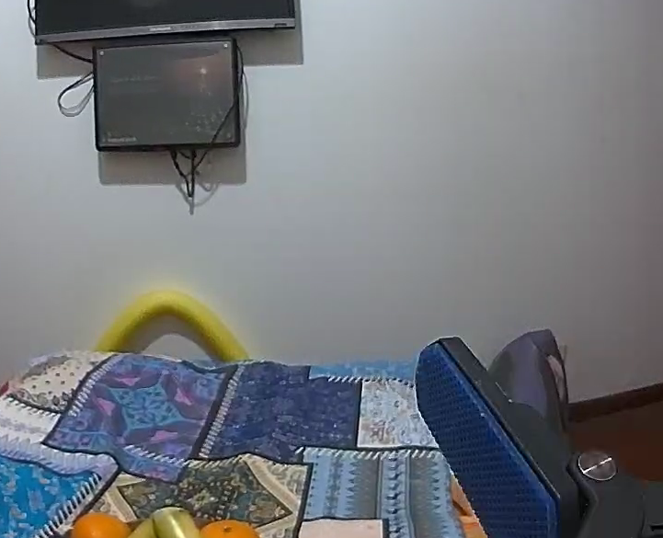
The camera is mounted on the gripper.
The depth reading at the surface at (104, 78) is four feet.
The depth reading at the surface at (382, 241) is five feet.
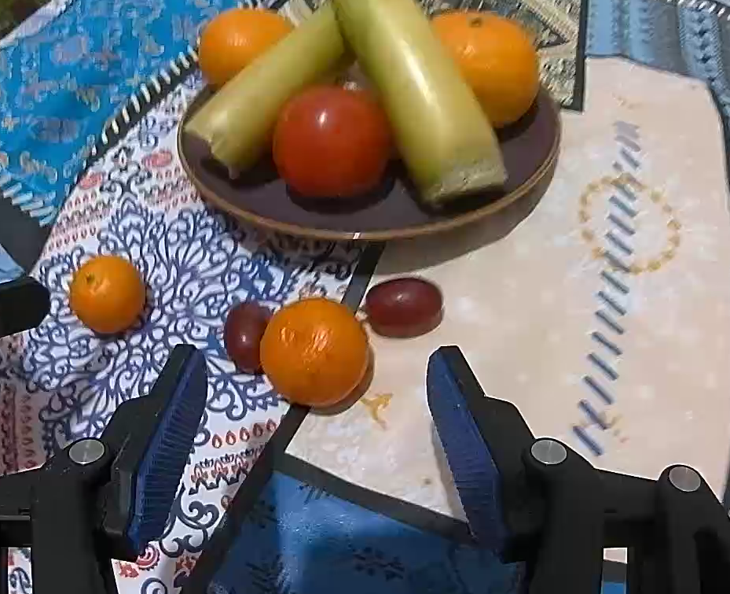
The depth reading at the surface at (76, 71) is one foot.
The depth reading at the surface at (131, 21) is one foot.
